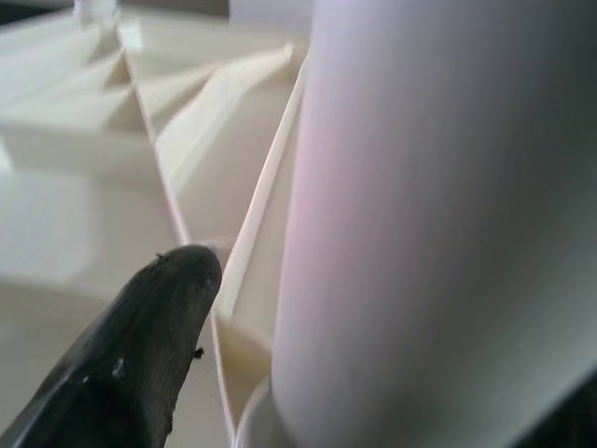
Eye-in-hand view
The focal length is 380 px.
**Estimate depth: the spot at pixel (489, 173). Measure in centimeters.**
3.4 centimeters

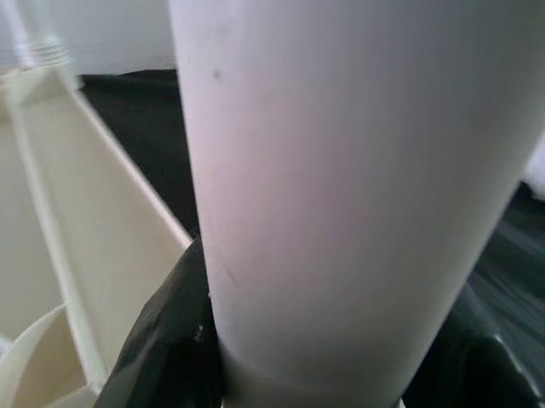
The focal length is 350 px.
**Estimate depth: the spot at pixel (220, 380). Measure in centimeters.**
6.3 centimeters

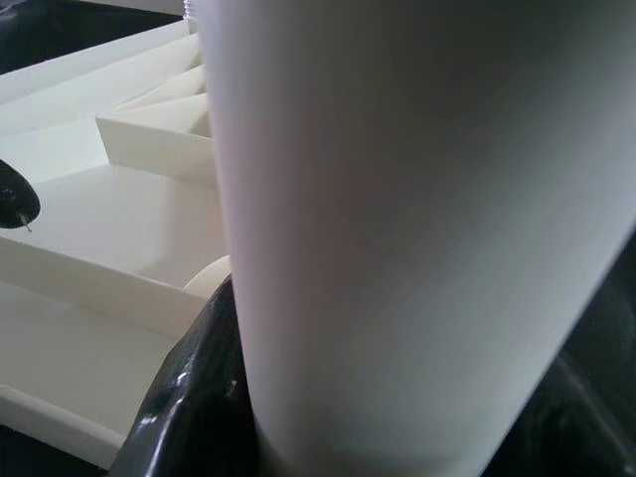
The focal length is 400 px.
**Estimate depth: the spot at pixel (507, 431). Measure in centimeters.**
6.0 centimeters

